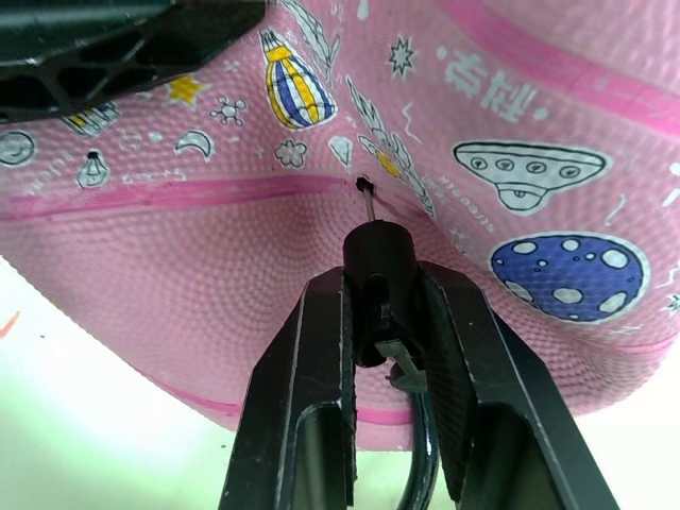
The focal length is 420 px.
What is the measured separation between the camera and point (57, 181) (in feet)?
0.289

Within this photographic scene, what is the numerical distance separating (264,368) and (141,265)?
0.049 meters

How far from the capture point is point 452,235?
8.7 cm

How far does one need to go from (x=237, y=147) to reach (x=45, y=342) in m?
0.167

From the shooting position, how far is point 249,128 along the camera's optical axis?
9.9 centimetres

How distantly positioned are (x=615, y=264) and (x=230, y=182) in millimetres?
81

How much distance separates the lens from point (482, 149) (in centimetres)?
6.3

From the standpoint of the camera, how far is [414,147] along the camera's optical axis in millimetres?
72

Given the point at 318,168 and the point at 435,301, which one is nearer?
the point at 435,301

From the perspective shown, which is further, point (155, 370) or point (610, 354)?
point (155, 370)

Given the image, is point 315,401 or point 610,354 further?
point 610,354

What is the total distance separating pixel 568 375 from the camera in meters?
0.095

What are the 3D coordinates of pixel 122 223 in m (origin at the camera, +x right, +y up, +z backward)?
(-0.049, 0.006, -0.093)

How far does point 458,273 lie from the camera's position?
84 millimetres

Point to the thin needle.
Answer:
[368,202]

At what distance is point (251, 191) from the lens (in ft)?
0.342

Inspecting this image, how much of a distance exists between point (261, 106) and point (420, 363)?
0.226 ft

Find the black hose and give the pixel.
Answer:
(419, 457)

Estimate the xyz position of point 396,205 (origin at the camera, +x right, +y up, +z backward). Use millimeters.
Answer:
(15, 12, -111)
